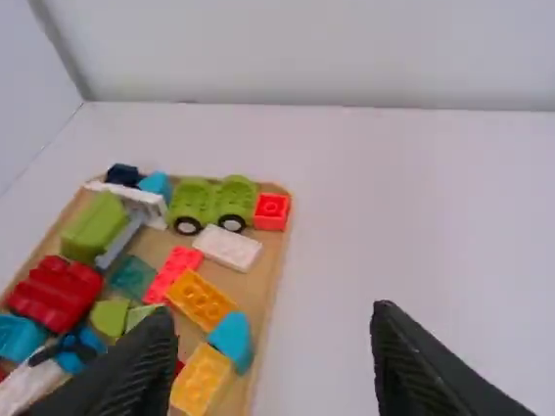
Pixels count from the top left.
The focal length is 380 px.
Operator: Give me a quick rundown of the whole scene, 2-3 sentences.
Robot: A shallow tan tray full of colorful toy building pieces sits on the left side of a white surface. The pieces come in red, green, orange, blue and white, and the right side of the surface is empty. Two dark gripper fingers reach in from the bottom of the view.
Operator: Along the gripper's forward direction, how far do the fingertips have left to the white brick seen at (227, 248)? (Unit: mm) A rough figure will do. Leave out the unit.
Robot: 242
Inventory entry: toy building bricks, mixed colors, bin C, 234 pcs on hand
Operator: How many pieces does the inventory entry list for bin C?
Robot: 234 pcs
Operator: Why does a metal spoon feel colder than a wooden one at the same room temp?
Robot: Metal conducts heat away from your hand faster than wood does.
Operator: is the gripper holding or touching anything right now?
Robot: No, the gripper is open and doesn't appear to be holding anything.
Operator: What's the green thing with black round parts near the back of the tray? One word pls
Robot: Car
